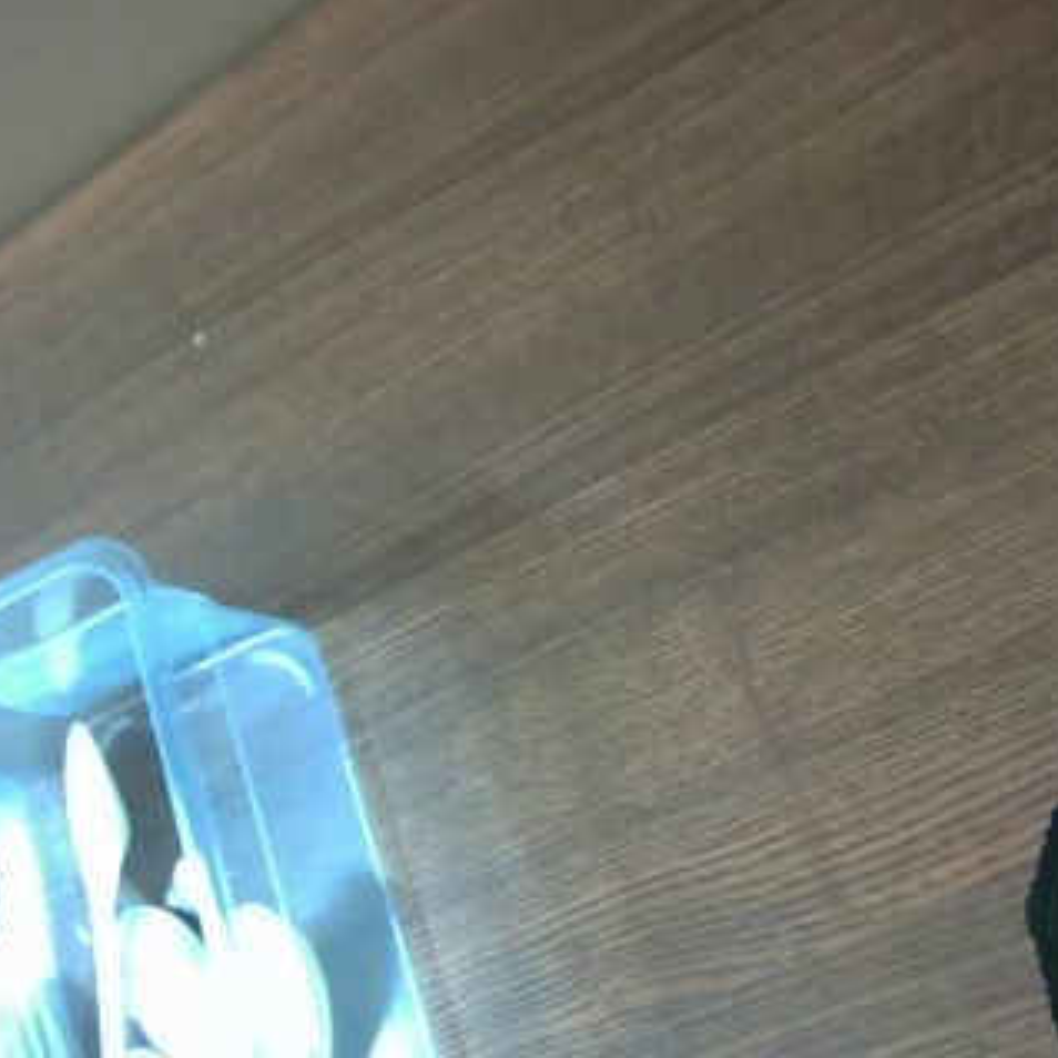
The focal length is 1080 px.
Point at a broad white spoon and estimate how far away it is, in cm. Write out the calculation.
Position in the image: (88, 780)
Opposite edges: (82, 722), (123, 992)
Size in the image = √((123 − 82)² + (992 − 722)²) = 273 px
Actual size ≈ 9.2 cm
Depth = focal length × actual size / size in the image = 1080 × 9.2 / 273 = 36.4 cm
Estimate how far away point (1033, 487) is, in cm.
29.1
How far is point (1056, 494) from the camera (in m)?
0.289
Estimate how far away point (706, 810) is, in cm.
30.5
